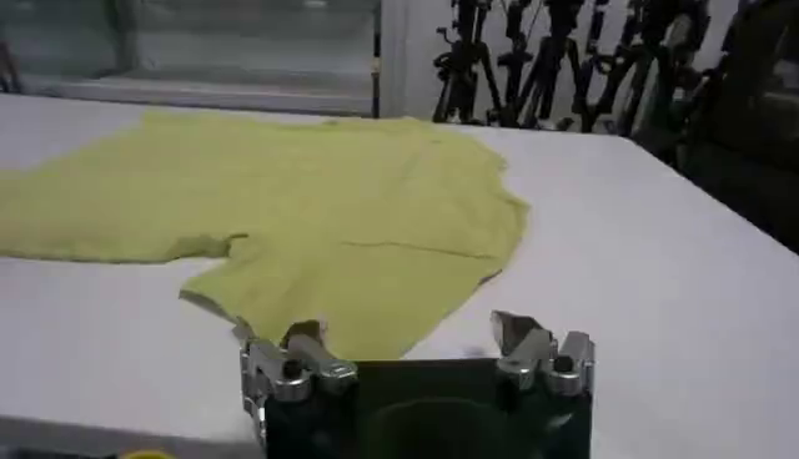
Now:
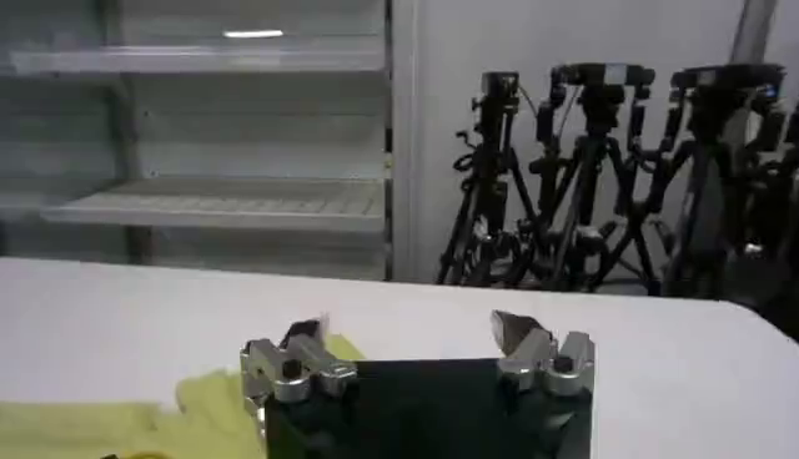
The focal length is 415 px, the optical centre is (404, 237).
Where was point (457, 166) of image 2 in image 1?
[438, 62]
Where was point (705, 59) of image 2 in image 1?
out of view
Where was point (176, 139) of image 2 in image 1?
[174, 28]
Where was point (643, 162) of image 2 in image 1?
[599, 63]
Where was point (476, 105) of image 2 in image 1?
[454, 2]
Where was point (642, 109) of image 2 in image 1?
[602, 14]
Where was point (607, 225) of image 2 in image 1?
[564, 120]
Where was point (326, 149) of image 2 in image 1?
[317, 43]
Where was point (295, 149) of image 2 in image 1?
[288, 42]
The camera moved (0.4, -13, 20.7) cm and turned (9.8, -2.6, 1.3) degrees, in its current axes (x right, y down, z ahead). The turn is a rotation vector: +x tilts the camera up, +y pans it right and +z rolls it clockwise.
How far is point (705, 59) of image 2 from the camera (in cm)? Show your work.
Same point in image 1: out of view, so can't triangulate
Estimated depth ~ 132.2 cm
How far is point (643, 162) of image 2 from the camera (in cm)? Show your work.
Same point in image 1: (599, 63)
Lens distortion: small
Without the rotation = (599, 63) rotated by (-9.8, 2.6, -1.3) degrees = (608, 134)
Parallax in x = 608 - 643 = -35 px
Pixels from centre = 608 - 404 = 204 px
Depth = (focal length * move right - pixels from centre * move ahead) / parallax = (415 * 0.4 - 204 * 20.7) / (-35) = (166 - 4222.8) / (-35) = -4056.8 / (-35) = 115.9 cm
